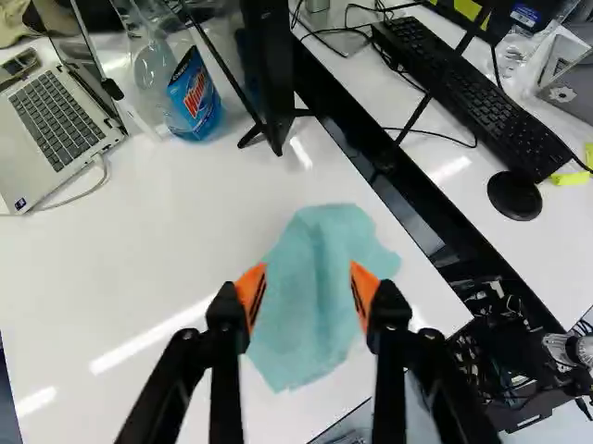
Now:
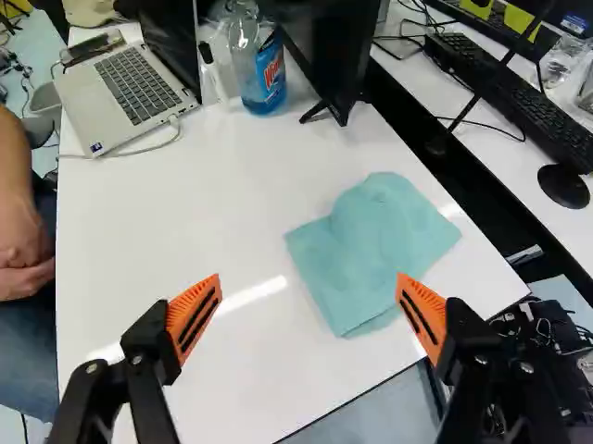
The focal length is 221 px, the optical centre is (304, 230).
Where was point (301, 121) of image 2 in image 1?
[239, 146]
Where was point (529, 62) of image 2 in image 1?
[486, 45]
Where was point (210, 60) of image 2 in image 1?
[121, 96]
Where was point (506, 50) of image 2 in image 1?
[462, 33]
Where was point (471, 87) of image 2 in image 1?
[421, 86]
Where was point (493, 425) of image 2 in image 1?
hidden
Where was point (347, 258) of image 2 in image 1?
[289, 307]
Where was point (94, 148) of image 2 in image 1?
[18, 205]
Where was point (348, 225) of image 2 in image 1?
[289, 270]
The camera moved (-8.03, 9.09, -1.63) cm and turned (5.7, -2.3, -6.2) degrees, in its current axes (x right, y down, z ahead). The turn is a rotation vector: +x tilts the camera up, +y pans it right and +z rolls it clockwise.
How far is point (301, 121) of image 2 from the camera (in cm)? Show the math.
Same point in image 1: (239, 146)
Lens distortion: small
With the camera's turn undone = (239, 146) rotated by (-5.7, 2.3, 6.2) degrees = (258, 165)
Shift in y = 165 - 121 = 44 px
Pixels from centre = 165 - 230 = -65 px
Depth = (focal length × move down - pixels from centre × move ahead) / shift = (221 × 9.09 - (-65) × (-1.63)) / 44 = (2008.89 - 105.95) / 44 = 1902.94 / 44 = 43.2 cm
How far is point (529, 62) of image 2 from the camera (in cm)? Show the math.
Same point in image 1: (486, 45)
Lens distortion: too large to triangulate
Depth ≈ 50.1 cm
